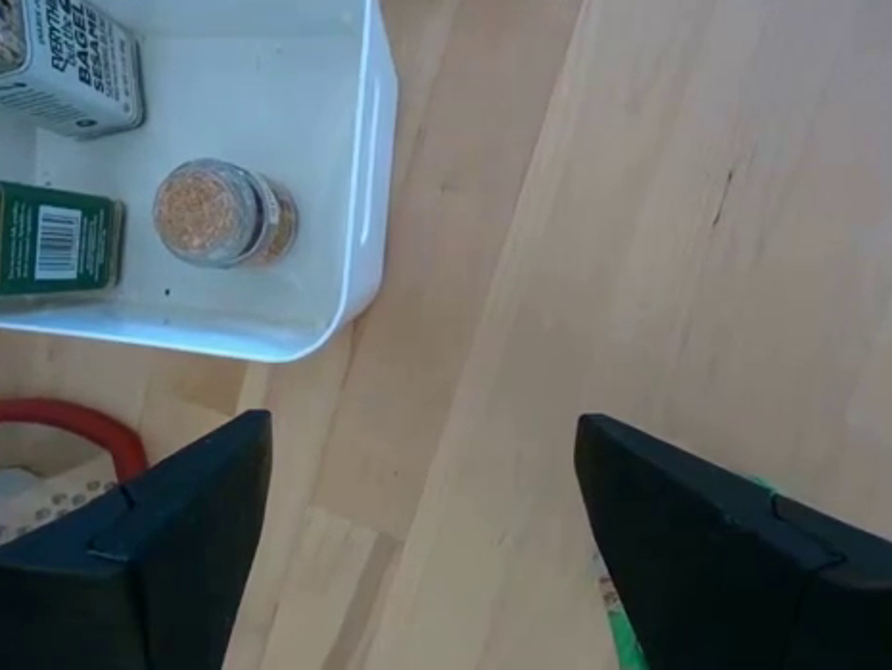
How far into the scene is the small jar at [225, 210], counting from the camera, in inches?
Estimated at 8.6 in.
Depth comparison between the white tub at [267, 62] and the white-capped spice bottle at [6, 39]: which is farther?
Farther: the white tub
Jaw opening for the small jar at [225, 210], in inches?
1.5 in, roughly.
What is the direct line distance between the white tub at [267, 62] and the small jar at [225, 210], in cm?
I get 9.4 cm.
